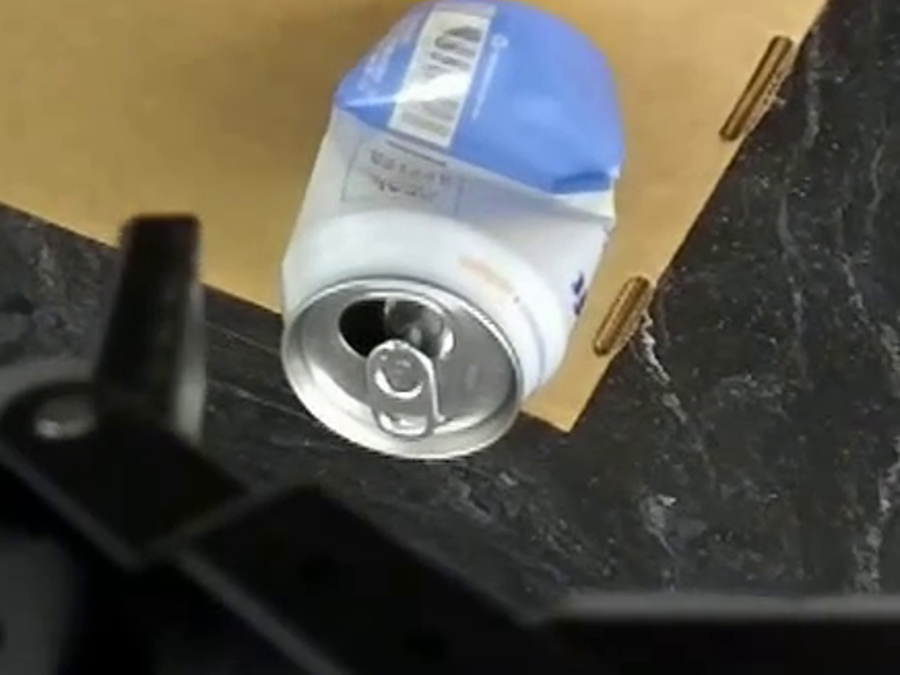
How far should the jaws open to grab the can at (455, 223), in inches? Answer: 2.6 in.
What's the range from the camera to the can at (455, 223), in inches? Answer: 12.8 in.
